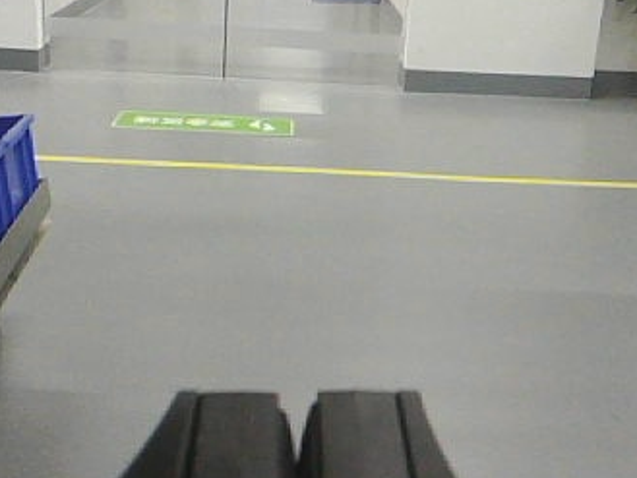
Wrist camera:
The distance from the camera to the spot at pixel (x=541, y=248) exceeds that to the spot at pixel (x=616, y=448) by 3.2 ft.
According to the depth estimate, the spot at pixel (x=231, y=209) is 9.8 ft from the camera.
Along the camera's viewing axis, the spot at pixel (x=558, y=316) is 7.9 ft out.
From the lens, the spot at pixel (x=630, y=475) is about 5.9 ft away.
